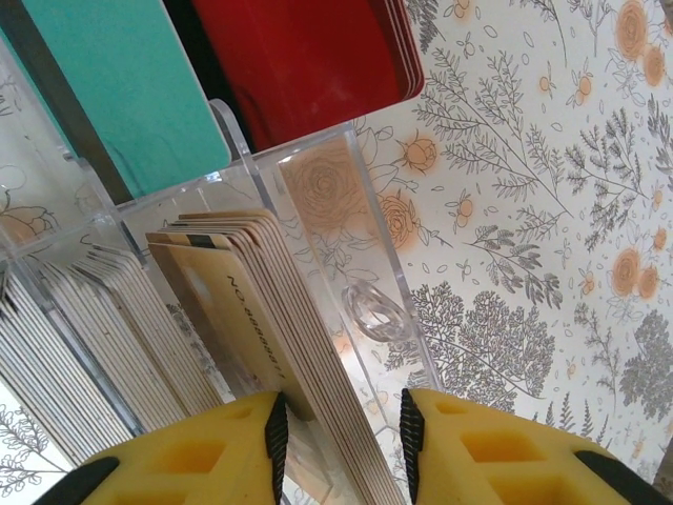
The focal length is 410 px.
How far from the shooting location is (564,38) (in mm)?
258

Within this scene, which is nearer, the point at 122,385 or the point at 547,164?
the point at 122,385

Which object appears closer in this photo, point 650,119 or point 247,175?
point 247,175

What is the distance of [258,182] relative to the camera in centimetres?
17.4

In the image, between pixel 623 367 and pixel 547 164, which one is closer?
pixel 547 164

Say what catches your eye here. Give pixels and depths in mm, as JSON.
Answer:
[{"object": "tan pack", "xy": [247, 305], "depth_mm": 83}]

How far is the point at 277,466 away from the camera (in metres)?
0.082

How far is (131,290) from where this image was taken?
0.089 metres

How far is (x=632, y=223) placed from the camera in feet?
1.082

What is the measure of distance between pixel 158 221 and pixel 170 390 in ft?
0.257

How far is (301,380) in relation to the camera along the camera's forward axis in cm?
8.6

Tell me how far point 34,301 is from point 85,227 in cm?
7.4

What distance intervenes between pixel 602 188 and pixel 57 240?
1.105ft

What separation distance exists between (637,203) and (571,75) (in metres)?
0.134

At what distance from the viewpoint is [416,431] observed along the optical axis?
0.077 m

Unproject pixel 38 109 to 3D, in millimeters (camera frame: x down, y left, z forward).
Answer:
(-47, 100, 134)

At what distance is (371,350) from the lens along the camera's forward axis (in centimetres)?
21.7

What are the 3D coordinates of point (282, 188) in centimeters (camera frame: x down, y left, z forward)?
(-2.8, 2.5, 18.0)
